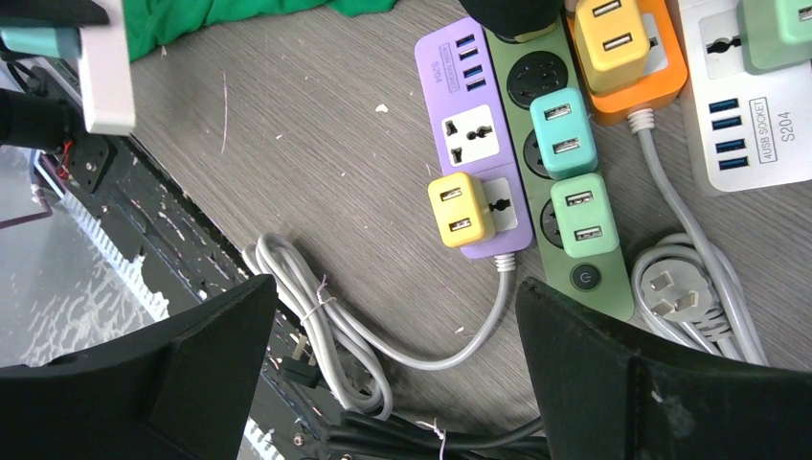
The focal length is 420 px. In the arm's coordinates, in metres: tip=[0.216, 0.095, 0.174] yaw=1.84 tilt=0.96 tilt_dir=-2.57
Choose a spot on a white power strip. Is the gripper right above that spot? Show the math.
White power strip: at (745, 110)
Going straight down, the gripper lands at: (485, 264)
Offset right in the image ≈ 0.143 m
Offset up in the image ≈ 0.084 m
Image right, in the arm's axes = (cos(yaw), sin(yaw)) = (cos(1.84), sin(1.84)) = (-0.266, 0.964)
Image up, in the arm's axes = (-sin(yaw), cos(yaw)) = (-0.964, -0.266)
Move = offset right × image right + offset up × image up = 0.143 × (-0.266, 0.964) + 0.084 × (-0.964, -0.266) = (-0.119, 0.116) m
New position = tip + move = (0.216, 0.095) + (-0.119, 0.116) = (0.097, 0.211) m
Length of the move = √((-0.119)² + 0.116²) = 0.166 m
Lined up (within 0.02 m)? 0.166 ≥ 0.02, so no
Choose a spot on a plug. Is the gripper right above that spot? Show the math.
Plug: at (559, 115)
Going straight down, the gripper lands at: (485, 264)
Offset right in the image ≈ 0.054 m
Offset up in the image ≈ 0.079 m
Image right, in the arm's axes = (cos(yaw), sin(yaw)) = (cos(1.84), sin(1.84)) = (-0.266, 0.964)
Image up, in the arm's axes = (-sin(yaw), cos(yaw)) = (-0.964, -0.266)
Move = offset right × image right + offset up × image up = 0.054 × (-0.266, 0.964) + 0.079 × (-0.964, -0.266) = (-0.091, 0.031) m
New position = tip + move = (0.216, 0.095) + (-0.091, 0.031) = (0.125, 0.126) m
Length of the move = √((-0.091)² + 0.031²) = 0.096 m
Lined up (within 0.02 m)? 0.096 ≥ 0.02, so no
